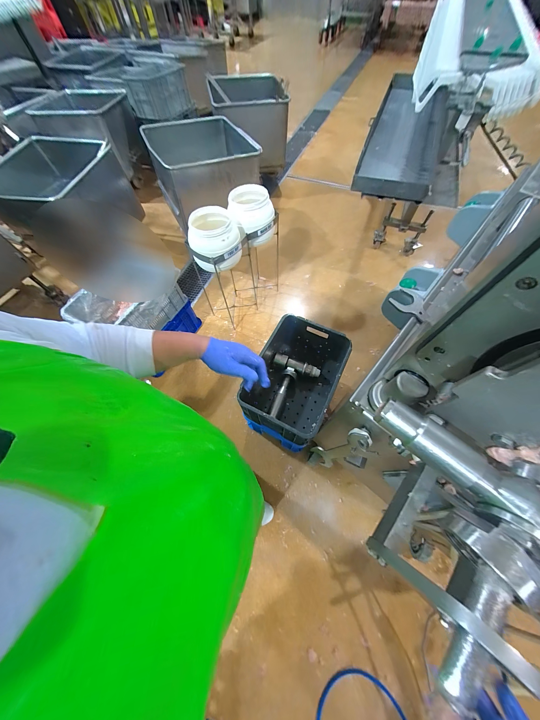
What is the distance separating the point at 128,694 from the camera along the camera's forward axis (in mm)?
126

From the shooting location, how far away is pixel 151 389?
0.293 m

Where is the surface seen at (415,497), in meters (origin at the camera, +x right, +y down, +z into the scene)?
(0.224, 0.213, 0.353)

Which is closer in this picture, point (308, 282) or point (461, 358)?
point (461, 358)

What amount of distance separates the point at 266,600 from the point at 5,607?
133.1 cm

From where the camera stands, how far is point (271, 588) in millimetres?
1039

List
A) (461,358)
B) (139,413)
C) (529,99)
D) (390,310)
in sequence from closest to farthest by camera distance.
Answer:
(139,413) < (461,358) < (390,310) < (529,99)

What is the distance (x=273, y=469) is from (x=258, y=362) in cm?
99.1

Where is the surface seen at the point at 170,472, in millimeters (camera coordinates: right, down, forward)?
(-101, 115, 233)

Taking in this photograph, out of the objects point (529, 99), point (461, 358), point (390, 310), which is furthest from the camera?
point (529, 99)

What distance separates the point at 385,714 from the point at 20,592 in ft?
5.351

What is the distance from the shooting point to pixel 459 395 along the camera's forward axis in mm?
290

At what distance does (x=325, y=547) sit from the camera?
109.2 cm

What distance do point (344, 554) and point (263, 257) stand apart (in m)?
1.948

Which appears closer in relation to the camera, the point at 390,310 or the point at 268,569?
the point at 390,310

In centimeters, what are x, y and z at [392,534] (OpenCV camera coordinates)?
(18.0, 25.6, 33.4)

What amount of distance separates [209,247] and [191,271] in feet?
2.659

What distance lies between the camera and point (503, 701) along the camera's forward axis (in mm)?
218

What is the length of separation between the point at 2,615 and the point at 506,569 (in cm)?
40.1

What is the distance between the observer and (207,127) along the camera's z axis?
1.757m

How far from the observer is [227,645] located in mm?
961

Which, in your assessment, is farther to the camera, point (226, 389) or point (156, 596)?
point (226, 389)

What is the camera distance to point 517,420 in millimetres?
262
